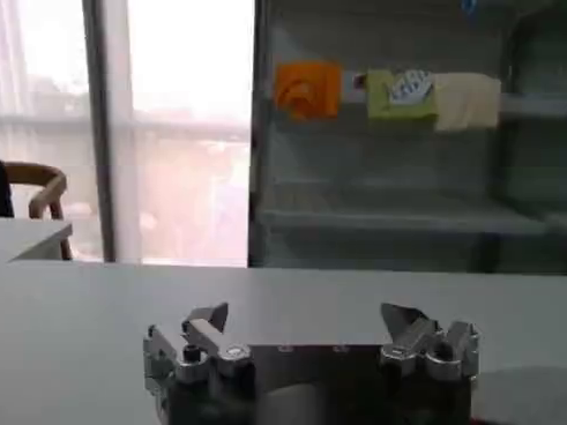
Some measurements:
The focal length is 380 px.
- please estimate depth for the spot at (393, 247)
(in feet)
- Close to 5.1 feet.
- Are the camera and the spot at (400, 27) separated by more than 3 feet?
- yes
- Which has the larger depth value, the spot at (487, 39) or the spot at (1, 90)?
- I think the spot at (1, 90).
